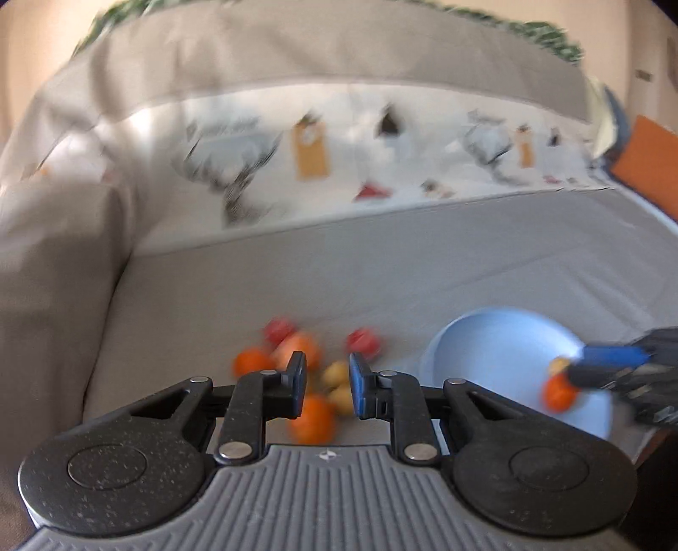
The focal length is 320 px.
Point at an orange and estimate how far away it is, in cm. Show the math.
Pixel: (250, 360)
Opposite edges: (232, 365), (270, 356)
Size in the image = sqrt((270 - 232)**2 + (365 - 356)**2) = 39 px
True size ~ 3.3 cm
Depth = focal length * true size / size in the image = 320 * 3.3 / 39 = 27.1 cm
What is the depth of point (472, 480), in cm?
4.8
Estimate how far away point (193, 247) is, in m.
0.445
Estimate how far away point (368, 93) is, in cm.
53.8
